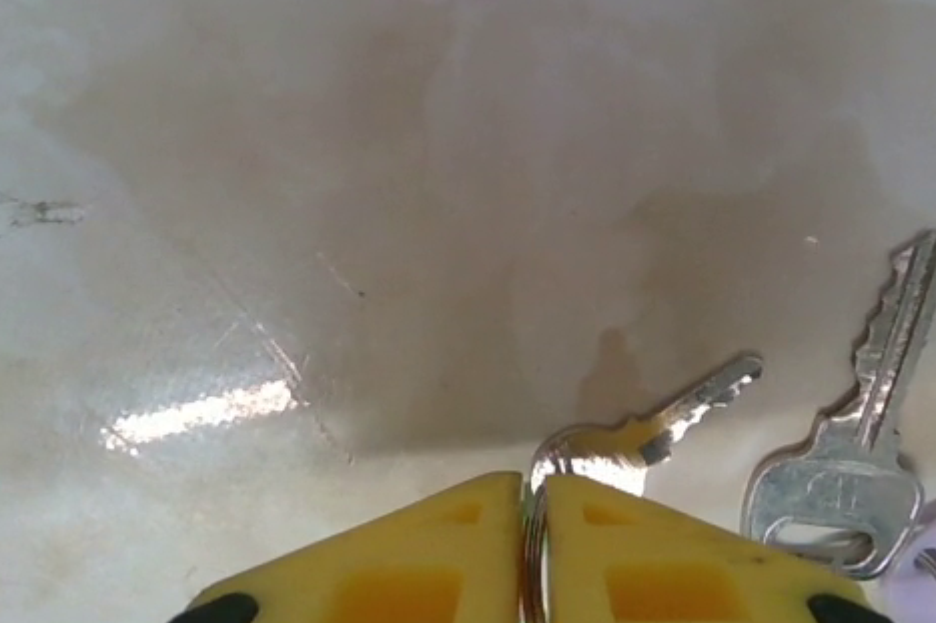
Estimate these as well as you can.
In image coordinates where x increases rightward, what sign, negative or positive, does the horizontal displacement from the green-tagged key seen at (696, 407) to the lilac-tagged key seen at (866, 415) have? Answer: Positive
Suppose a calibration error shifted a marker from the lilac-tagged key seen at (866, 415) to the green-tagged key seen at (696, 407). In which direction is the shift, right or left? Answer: Left
